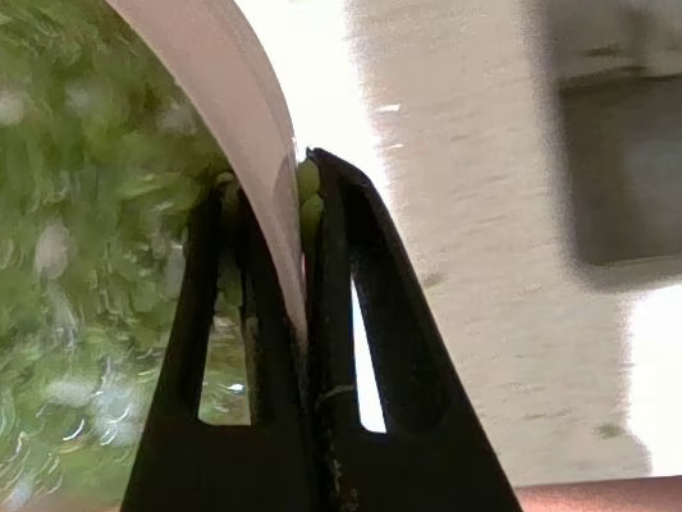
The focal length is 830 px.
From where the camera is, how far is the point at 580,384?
0.37 meters

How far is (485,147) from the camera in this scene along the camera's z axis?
330 millimetres

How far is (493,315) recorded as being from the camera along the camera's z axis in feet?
1.18

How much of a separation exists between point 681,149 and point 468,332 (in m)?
0.16

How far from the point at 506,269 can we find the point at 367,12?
0.12m

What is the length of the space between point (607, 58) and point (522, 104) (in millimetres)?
227

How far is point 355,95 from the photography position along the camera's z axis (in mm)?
325

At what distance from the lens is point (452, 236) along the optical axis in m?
0.35

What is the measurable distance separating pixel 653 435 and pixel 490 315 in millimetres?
91

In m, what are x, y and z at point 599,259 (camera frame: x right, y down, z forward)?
(0.106, 0.001, 0.365)

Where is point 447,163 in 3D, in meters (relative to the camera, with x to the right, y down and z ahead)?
(0.041, -0.037, 0.334)

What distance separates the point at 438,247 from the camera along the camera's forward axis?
1.145ft

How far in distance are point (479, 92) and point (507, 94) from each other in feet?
0.03

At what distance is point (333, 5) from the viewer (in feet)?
1.01

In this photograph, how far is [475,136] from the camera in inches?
12.94

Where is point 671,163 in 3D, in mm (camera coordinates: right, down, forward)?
(158, -46, 425)

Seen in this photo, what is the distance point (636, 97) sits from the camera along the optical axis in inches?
19.59
